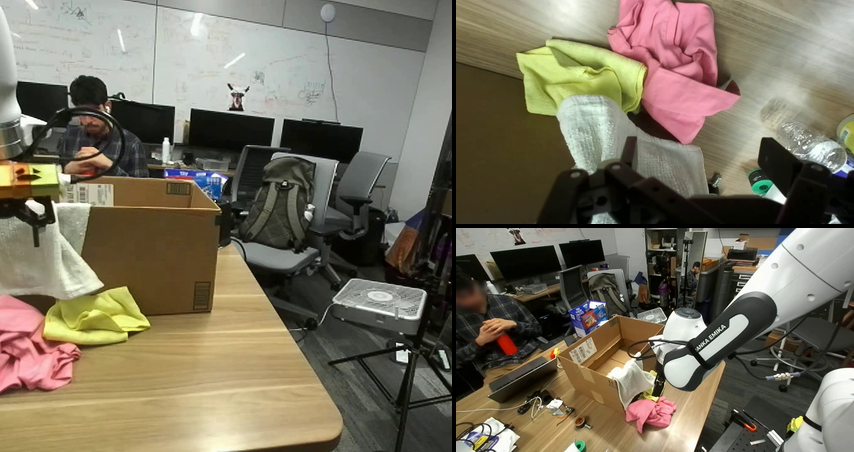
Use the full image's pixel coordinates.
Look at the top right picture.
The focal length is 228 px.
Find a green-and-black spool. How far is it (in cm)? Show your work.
Pixel: (761, 182)
Edge pixels: (750, 171), (767, 192)
Size in the image = √((767 - 750)² + (192 - 171)²) = 27 px
Physical size ≈ 5.8 cm
Depth = focal length · physical size / size in the image = 228 · 5.8 / 27 = 49.0 cm
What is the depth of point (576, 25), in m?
0.339
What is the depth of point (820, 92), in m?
0.395
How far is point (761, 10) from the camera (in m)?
0.321
